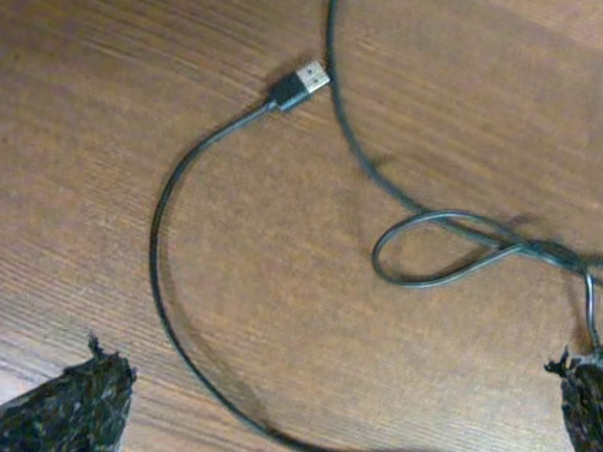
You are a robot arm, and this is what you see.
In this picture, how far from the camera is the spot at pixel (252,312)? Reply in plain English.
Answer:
Seen from the camera, the spot at pixel (252,312) lies at a depth of 23.0 cm.
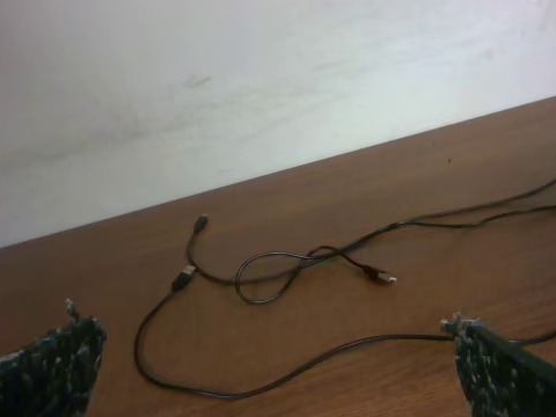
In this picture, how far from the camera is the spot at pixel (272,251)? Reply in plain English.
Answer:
Seen from the camera, the spot at pixel (272,251) lies at a depth of 43.2 cm.
